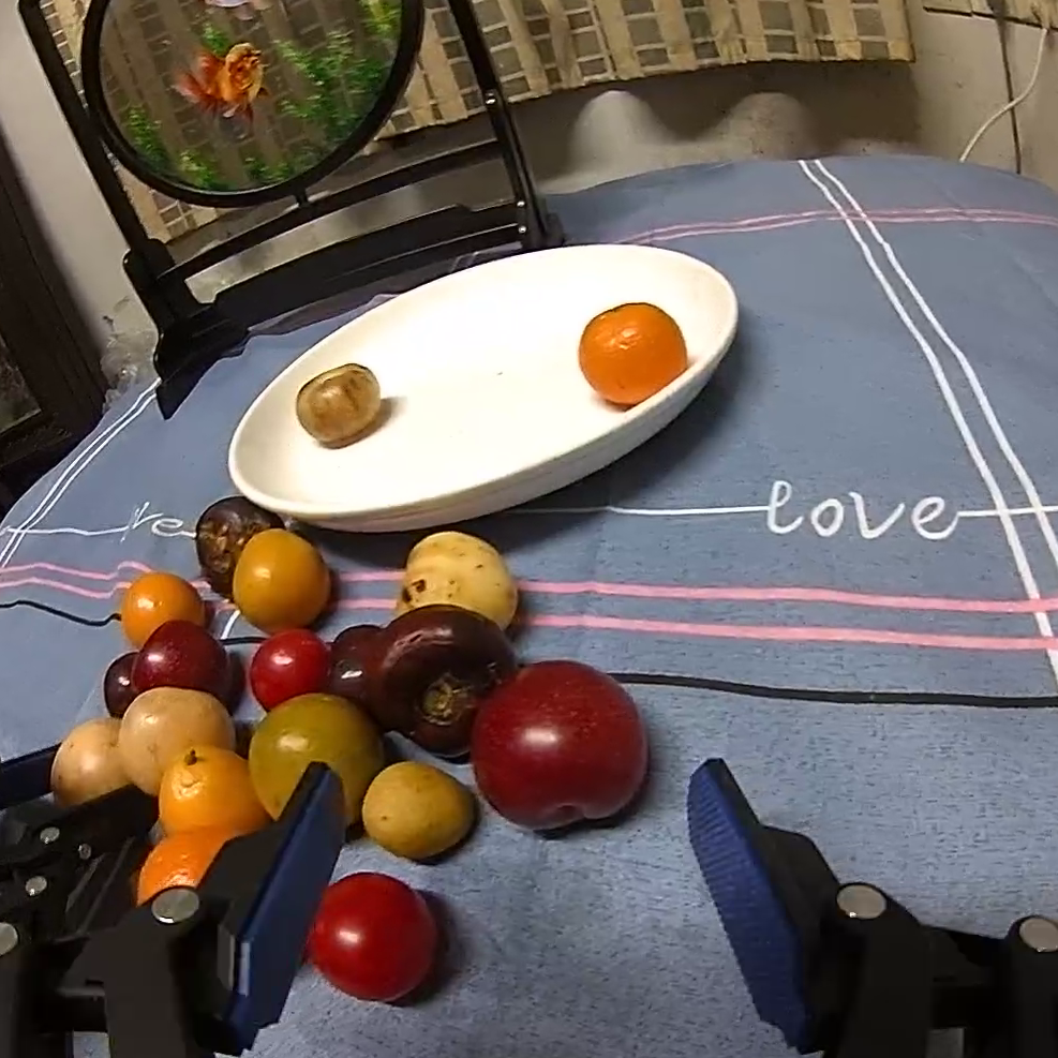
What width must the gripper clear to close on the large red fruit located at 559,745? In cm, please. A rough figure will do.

roughly 4cm

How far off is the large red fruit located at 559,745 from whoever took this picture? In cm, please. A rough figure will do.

Its depth is about 14cm.

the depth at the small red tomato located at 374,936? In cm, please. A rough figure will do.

The camera is 13cm from the small red tomato located at 374,936.

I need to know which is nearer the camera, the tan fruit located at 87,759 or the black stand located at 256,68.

The tan fruit is closer.

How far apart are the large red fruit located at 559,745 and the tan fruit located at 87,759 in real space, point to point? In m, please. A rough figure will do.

I get 0.17m.

